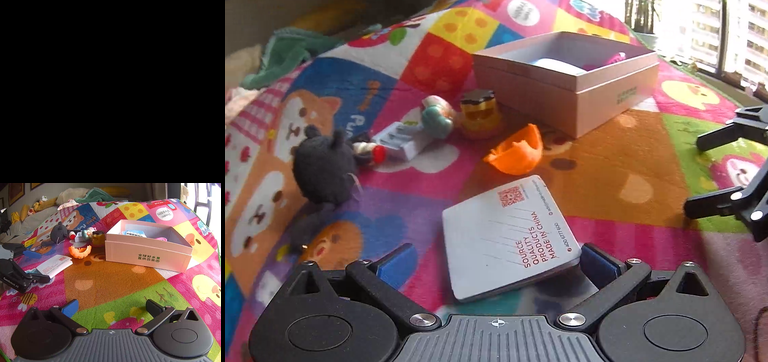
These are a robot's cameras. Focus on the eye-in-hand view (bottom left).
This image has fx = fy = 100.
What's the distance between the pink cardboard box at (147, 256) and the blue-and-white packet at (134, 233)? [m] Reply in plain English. The distance from the pink cardboard box at (147, 256) to the blue-and-white packet at (134, 233) is 0.098 metres.
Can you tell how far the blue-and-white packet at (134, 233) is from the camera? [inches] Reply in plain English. The blue-and-white packet at (134, 233) has a depth from the camera of 10.5 inches.
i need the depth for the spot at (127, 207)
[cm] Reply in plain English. The distance between the lens and the spot at (127, 207) is 37.5 centimetres.
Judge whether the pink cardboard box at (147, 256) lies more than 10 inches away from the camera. No.
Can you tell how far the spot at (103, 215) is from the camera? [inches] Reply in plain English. In camera coordinates, the spot at (103, 215) has a depth of 16.2 inches.
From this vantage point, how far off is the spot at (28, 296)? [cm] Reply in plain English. The spot at (28, 296) sits 15.8 centimetres from the camera.
